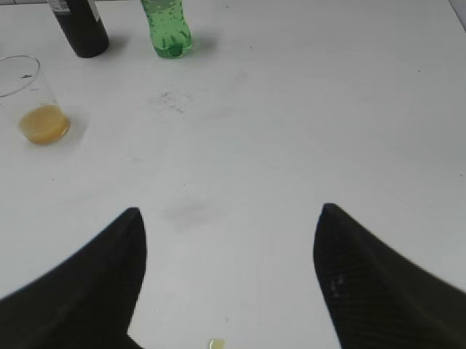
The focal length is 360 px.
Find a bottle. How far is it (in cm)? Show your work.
Position in the image: (78, 17)
Edge pixels: (63, 31), (99, 15)
Size in pixels = √((99 − 63)² + (31 − 15)²) = 39 px
Actual size ≈ 5.8 cm
Depth = focal length × actual size ÷ size in pixels = 360 × 5.8 ÷ 39 = 53.5 cm
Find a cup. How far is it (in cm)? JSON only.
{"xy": [28, 101], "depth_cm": 41.1}
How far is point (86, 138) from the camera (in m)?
0.46
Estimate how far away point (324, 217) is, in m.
0.11
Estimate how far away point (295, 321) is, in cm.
30.7
